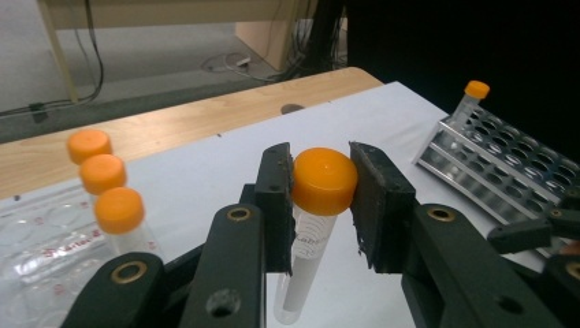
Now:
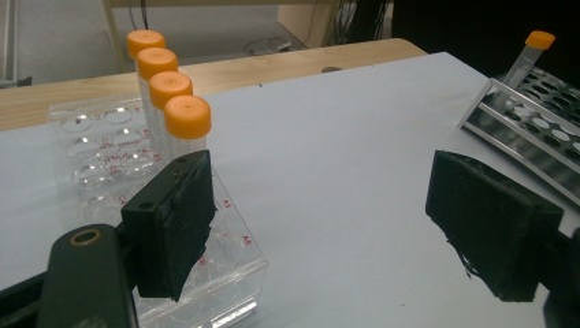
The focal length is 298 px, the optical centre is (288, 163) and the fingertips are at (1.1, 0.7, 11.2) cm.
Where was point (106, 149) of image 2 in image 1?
[48, 260]
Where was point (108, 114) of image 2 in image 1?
[52, 213]
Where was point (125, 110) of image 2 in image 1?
[71, 206]
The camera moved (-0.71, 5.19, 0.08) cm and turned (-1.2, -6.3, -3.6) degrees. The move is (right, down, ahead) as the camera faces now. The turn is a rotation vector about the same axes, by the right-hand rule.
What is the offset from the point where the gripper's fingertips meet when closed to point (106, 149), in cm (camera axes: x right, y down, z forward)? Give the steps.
Same point in image 1: (48, 260)
Lens distortion: small
Without the rotation = (48, 260) rotated by (1.2, 6.3, 3.6) degrees = (94, 233)
Parallax in y = 233 − 149 = 84 px
Pixels from centre = 233 − 163 = 70 px
Depth = (focal length × move down − pixels from centre × move ahead) ÷ parallax = (298 × 5.19 − 70 × 0.08) ÷ 84 = (1546.62 − 5.6) ÷ 84 = 1541.02 ÷ 84 = 18.3 cm
Right of the camera = (x − centre x) × depth ÷ focal length = (106 − 288) × 18.3 ÷ 298 = -11.2 cm
Down from the camera = (y − centre y) × depth ÷ focal length = (149 − 163) × 18.3 ÷ 298 = -0.9 cm
From the fingertips = (right, down, depth) − fingertips = (-11.2, -0.9, 18.3) − (1.1, 0.7, 11.2) = (-12.3, -1.6, 7.1) cm
If I closed now, would that point be between the fingertips? no
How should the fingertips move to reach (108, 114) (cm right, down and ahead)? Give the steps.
Same point in image 1: (52, 213)
Lens distortion: small
Without the rotation = (52, 213) rotated by (1.2, 6.3, 3.6) degrees = (100, 190)
Parallax in y = 190 − 114 = 76 px
Pixels from centre = 190 − 163 = 27 px
Depth = (focal length × move down − pixels from centre × move ahead) ÷ parallax = (298 × 5.19 − 27 × 0.08) ÷ 76 = (1546.62 − 2.16) ÷ 76 = 1544.46 ÷ 76 = 20.3 cm
Right of the camera = (x − centre x) × depth ÷ focal length = (108 − 288) × 20.3 ÷ 298 = -12.3 cm
Down from the camera = (y − centre y) × depth ÷ focal length = (114 − 163) × 20.3 ÷ 298 = -3.3 cm
From the fingertips = (right, down, depth) − fingertips = (-12.3, -3.3, 20.3) − (1.1, 0.7, 11.2) = (-13.4, -4.0, 9.1) cm
If I closed now, would that point be between the fingertips? no
